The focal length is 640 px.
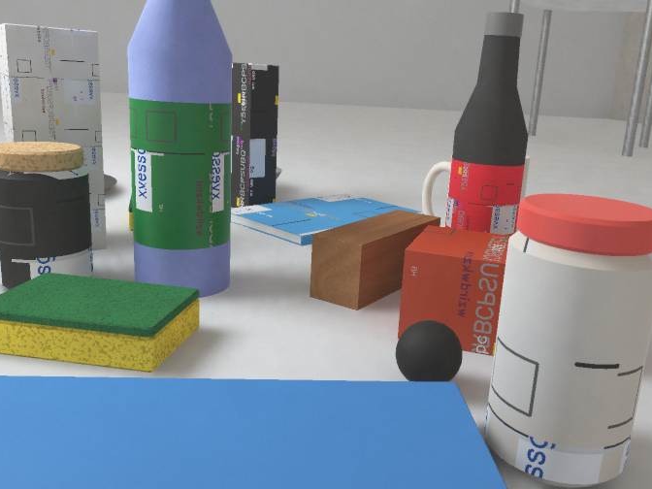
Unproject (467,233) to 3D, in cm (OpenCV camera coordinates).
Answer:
(10.8, -0.9, 47.9)

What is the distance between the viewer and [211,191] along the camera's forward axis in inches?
19.37

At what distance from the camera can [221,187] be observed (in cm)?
50.1

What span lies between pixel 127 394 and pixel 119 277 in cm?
25.2

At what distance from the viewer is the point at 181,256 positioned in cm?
49.5

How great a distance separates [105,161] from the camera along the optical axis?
1.14 m

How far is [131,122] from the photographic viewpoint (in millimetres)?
486

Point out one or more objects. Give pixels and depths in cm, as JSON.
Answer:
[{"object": "block", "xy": [364, 257], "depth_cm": 48.8}, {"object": "sponge", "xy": [88, 321], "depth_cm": 38.1}, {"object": "box", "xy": [253, 134], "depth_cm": 78.0}, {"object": "bottle", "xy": [491, 137], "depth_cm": 49.1}]

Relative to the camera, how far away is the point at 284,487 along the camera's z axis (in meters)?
0.25

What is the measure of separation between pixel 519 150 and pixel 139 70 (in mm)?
294

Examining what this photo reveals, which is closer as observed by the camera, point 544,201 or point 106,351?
point 544,201

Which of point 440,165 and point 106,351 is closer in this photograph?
point 106,351

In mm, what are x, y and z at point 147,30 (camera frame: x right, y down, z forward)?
(-126, -152, 460)

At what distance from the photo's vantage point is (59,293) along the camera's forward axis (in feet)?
1.39

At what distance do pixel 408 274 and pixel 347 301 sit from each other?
8.3cm

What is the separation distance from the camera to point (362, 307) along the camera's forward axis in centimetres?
50.1

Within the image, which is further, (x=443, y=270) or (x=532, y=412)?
(x=443, y=270)

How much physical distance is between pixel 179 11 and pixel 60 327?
0.762ft
